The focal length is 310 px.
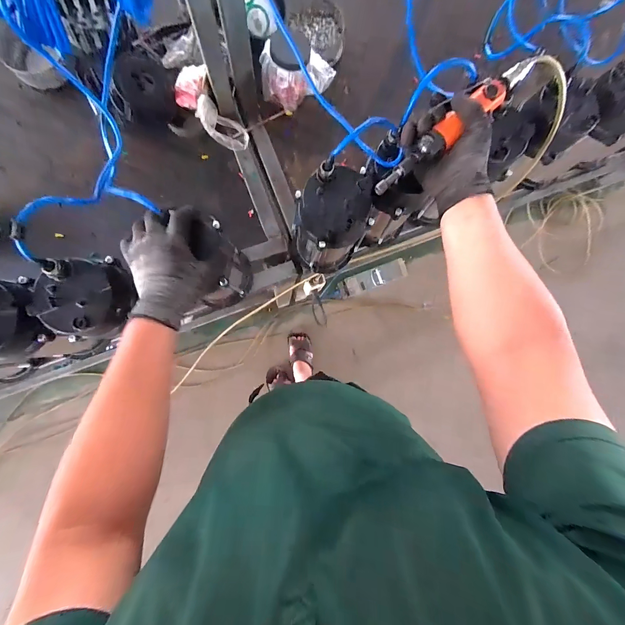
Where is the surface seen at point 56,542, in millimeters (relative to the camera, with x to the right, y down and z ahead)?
(-242, 217, 292)

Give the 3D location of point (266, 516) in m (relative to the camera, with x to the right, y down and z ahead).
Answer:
(-0.040, 0.176, 0.267)

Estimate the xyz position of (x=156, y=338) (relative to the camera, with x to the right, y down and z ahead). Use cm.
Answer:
(-19.5, 3.2, 38.8)

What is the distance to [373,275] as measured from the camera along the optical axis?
1.420m

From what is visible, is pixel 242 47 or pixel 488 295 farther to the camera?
pixel 242 47

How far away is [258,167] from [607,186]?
6.595ft

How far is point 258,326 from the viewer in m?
1.409

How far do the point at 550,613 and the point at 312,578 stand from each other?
137 millimetres

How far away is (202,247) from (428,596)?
1.416ft

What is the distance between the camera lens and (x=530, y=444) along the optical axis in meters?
0.263

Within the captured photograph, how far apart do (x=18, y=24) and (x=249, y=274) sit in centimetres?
47.5

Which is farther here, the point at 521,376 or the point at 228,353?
the point at 228,353

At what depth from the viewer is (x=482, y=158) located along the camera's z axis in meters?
0.428

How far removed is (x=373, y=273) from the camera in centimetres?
141.7

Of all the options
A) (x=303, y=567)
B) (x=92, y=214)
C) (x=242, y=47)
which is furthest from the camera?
(x=92, y=214)

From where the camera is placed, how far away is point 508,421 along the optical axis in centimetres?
30.8

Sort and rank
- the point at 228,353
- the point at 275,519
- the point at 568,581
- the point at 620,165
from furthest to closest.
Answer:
the point at 620,165 > the point at 228,353 > the point at 275,519 > the point at 568,581

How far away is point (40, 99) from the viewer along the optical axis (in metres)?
0.705

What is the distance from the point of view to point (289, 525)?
0.840 feet

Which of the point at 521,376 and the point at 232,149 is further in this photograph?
the point at 232,149

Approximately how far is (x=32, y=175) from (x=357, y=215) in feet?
2.518

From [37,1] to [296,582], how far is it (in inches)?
26.17

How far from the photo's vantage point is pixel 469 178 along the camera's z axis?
0.431 meters
